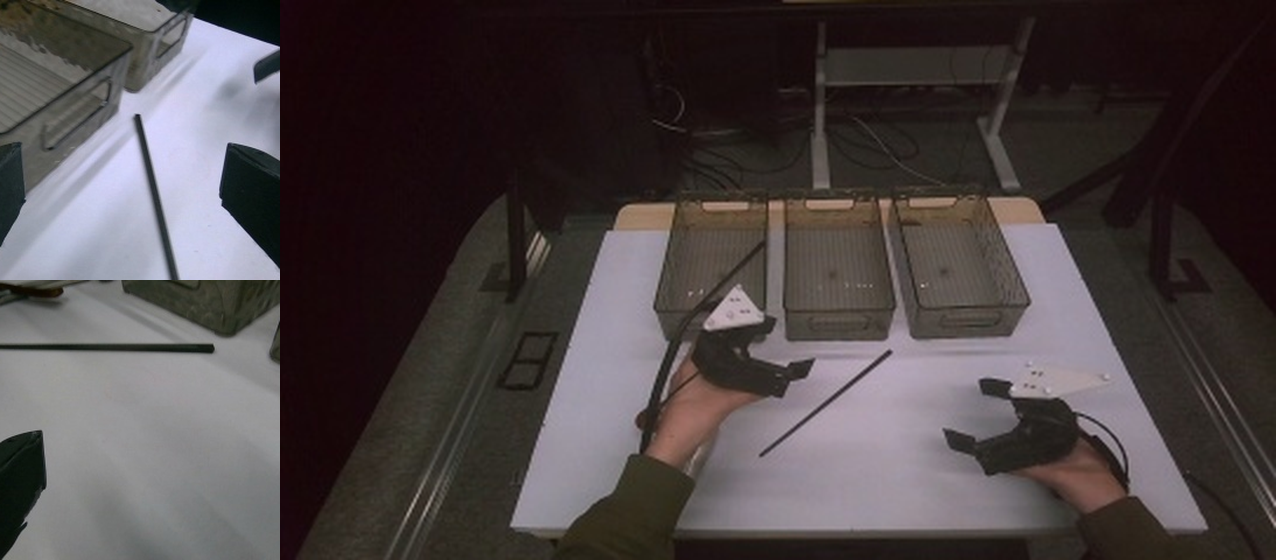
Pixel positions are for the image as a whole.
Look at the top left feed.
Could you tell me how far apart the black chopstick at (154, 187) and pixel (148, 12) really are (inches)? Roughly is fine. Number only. 11
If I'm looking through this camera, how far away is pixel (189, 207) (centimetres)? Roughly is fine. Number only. 22
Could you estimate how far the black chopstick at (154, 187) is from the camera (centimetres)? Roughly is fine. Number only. 22
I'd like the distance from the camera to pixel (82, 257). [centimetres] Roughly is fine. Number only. 17
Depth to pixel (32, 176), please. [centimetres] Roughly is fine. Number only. 18
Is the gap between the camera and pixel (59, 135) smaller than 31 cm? Yes.
